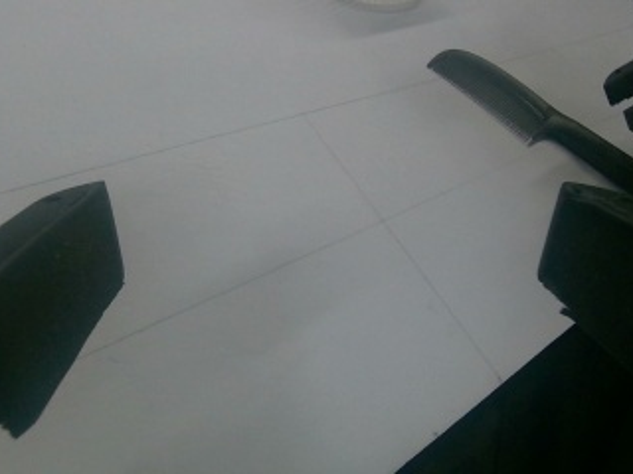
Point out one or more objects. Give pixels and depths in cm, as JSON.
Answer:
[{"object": "comb", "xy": [517, 105], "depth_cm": 35.5}]

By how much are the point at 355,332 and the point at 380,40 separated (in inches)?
10.23

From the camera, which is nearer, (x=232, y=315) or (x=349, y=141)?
(x=232, y=315)

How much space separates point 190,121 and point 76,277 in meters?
0.20

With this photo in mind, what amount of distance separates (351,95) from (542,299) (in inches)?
7.34

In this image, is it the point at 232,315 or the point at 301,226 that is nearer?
the point at 232,315

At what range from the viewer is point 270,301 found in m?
0.21

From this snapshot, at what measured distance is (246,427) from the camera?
7.04 inches

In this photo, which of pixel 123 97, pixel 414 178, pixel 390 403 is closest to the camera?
pixel 390 403

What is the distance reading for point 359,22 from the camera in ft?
1.20

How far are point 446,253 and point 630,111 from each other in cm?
15.1

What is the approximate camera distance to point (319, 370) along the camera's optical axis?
201 mm

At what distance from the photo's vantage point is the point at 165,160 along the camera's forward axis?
0.24 m

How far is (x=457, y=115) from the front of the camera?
1.099 ft

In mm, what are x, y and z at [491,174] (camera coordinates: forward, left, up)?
(309, -124, 44)

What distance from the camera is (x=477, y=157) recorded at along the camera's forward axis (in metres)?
0.32

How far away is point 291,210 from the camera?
0.802ft

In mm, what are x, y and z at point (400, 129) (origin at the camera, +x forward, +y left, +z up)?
(308, -60, 77)
